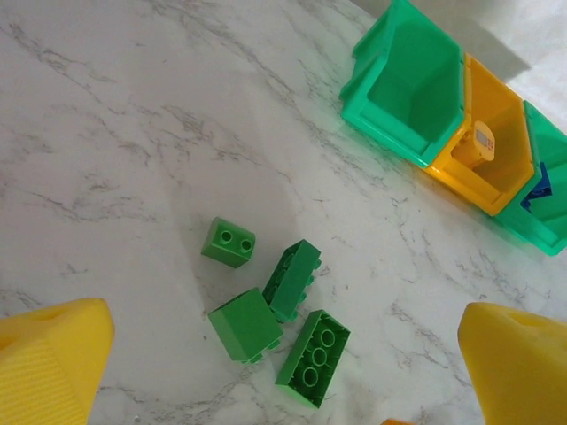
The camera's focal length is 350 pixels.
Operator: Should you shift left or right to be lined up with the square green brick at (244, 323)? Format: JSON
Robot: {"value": "left"}
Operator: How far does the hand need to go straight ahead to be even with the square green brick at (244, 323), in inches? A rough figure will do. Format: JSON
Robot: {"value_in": 4}
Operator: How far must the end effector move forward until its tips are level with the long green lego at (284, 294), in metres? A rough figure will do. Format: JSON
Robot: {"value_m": 0.12}
